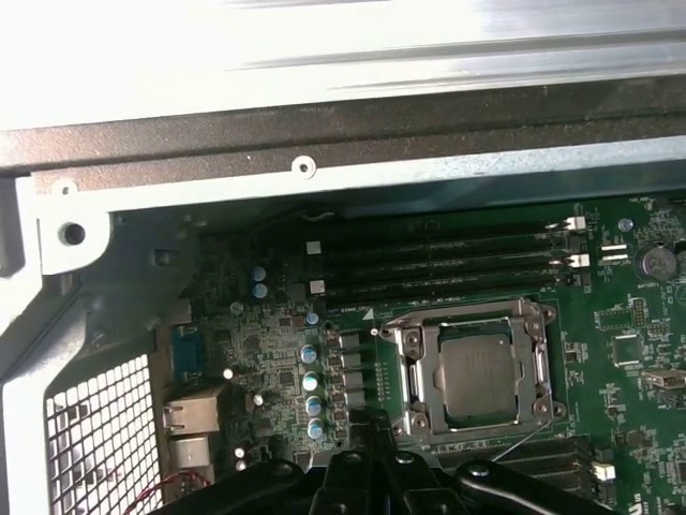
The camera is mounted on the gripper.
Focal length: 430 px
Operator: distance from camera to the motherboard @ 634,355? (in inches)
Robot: 9.6 inches, roughly.
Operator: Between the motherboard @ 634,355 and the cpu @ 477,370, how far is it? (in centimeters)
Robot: Around 9.7 centimeters, point to point.
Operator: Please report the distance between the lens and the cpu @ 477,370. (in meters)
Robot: 0.232 meters or so.
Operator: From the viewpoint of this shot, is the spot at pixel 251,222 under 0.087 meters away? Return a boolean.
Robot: false
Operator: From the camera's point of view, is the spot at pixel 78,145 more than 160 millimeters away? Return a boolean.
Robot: false
